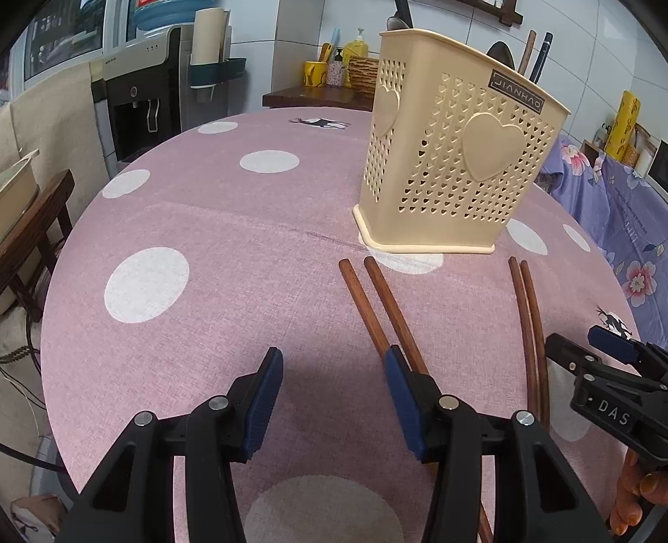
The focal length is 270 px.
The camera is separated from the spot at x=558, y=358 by 13 centimetres.
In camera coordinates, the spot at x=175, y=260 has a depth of 17 centimetres.
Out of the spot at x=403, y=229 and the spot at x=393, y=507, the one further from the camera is the spot at x=403, y=229.
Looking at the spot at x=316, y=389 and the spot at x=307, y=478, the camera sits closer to the spot at x=307, y=478.
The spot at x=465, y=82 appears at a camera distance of 10 centimetres.
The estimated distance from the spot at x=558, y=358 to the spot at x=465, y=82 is 18 centimetres.
